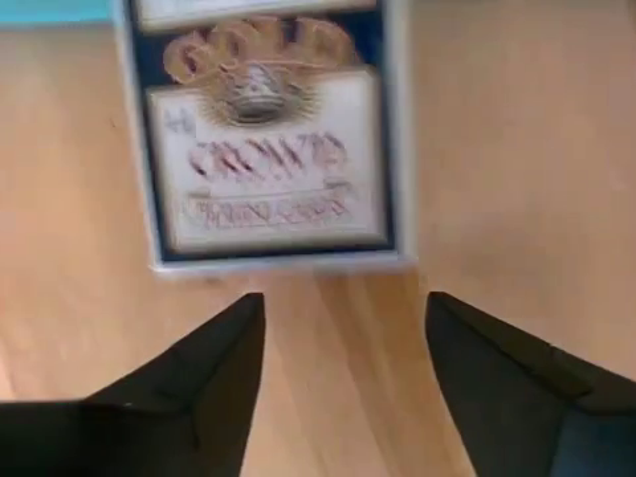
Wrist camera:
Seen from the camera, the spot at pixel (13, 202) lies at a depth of 13.1 centimetres.
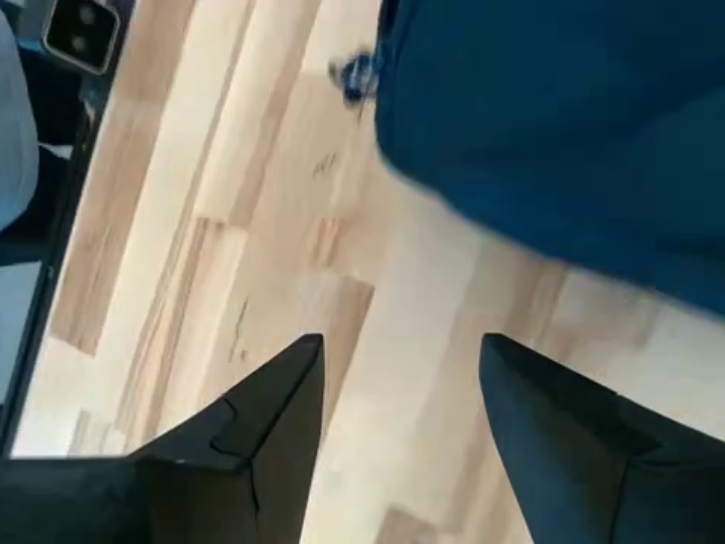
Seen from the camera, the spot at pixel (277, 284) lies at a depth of 29.2 centimetres.
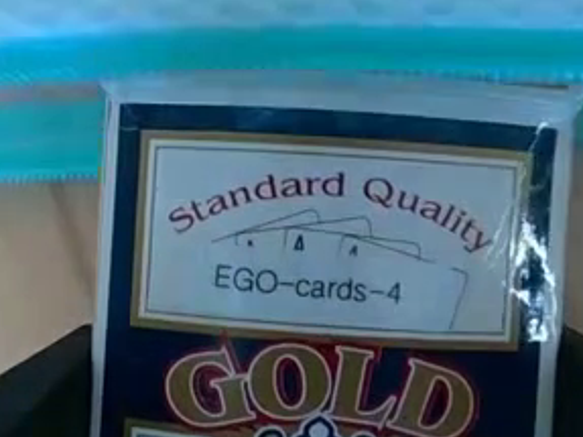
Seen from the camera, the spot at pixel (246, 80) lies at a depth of 8.8 centimetres.
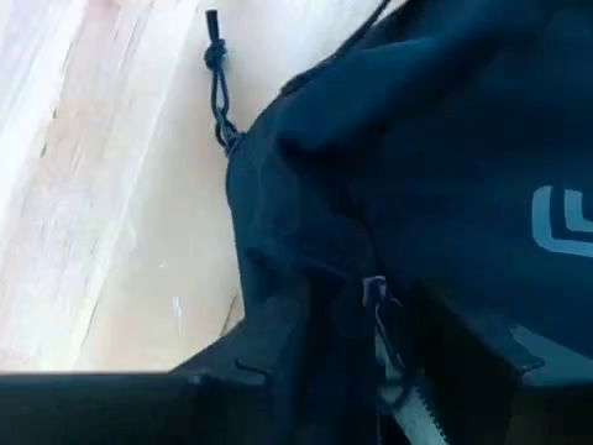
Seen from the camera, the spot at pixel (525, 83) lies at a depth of 11.4 centimetres.
